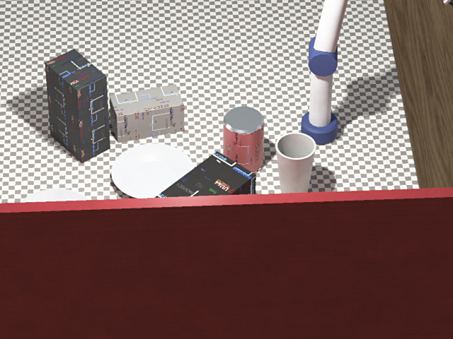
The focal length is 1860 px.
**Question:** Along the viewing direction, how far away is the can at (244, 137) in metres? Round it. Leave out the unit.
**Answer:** 3.3

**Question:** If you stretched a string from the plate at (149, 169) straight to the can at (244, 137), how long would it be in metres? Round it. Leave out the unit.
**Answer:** 0.2

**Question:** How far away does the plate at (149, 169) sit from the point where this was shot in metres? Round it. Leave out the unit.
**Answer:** 3.4

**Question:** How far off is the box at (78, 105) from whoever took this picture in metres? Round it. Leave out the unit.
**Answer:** 3.3

